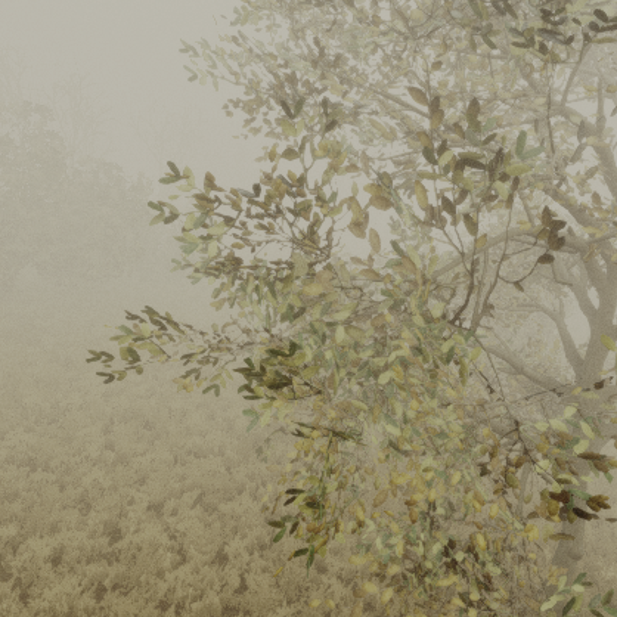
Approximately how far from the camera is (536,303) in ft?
32.4

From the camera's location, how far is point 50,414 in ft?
42.8

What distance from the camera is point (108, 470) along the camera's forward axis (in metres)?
11.4

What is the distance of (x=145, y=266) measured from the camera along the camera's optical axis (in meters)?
26.4

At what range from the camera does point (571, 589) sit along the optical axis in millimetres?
4790

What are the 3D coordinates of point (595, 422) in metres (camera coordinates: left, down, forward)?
(-2.15, 0.84, 3.40)

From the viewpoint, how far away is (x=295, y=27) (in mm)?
6453

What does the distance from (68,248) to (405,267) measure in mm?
20161

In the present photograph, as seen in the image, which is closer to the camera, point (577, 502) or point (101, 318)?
point (577, 502)

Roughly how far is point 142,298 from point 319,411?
68.0ft

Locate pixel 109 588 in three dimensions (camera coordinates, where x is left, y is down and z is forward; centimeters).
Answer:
(291, 414, 823)

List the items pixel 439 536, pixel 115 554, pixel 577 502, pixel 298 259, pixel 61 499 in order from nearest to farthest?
1. pixel 298 259
2. pixel 439 536
3. pixel 577 502
4. pixel 115 554
5. pixel 61 499

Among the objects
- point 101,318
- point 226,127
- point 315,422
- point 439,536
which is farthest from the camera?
point 226,127

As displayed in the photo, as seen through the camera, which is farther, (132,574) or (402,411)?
(132,574)

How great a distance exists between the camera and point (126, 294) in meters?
24.0

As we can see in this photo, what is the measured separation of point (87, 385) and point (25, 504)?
4.99 meters

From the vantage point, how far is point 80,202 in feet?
74.8

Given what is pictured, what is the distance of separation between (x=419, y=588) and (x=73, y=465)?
8078 mm

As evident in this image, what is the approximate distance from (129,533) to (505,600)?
6851 mm

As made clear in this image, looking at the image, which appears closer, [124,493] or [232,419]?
[124,493]

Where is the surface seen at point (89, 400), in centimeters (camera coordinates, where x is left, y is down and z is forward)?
(560, 227, 1366)

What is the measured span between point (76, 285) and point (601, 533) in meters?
20.9

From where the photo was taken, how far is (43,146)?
840 inches
